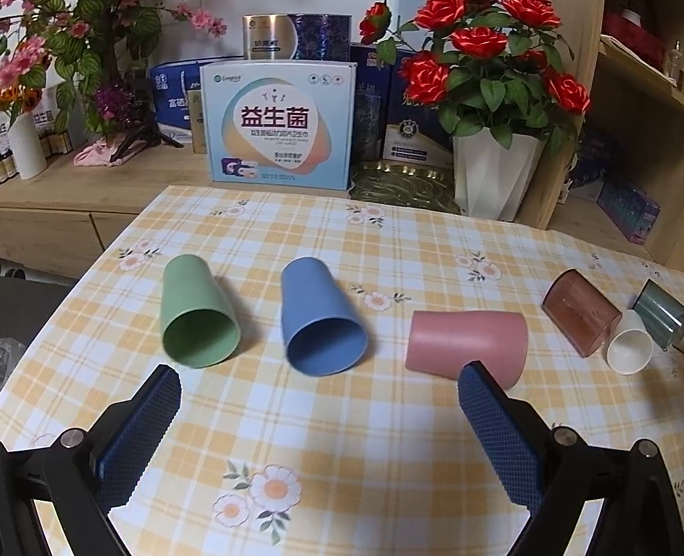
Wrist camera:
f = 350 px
**Am I right that the surface at 84,242 is closer to the camera than the surface at 368,244, or not?**
no

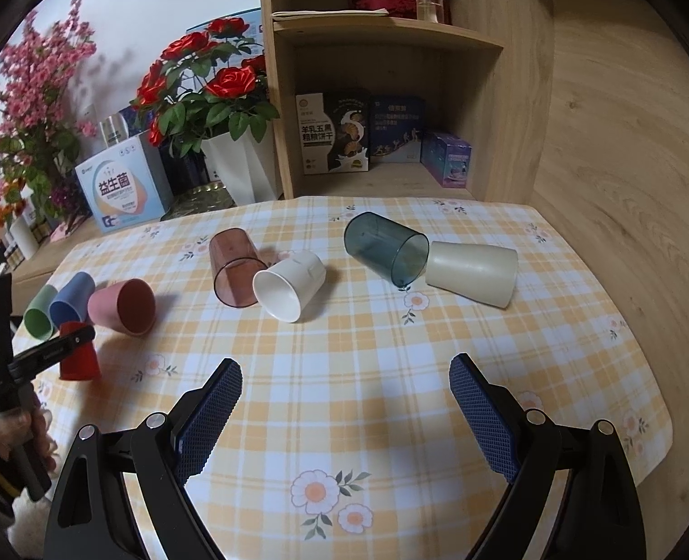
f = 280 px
**Am I right that the surface at 263,180 is closer to the camera than the surface at 431,360, or not?**
no

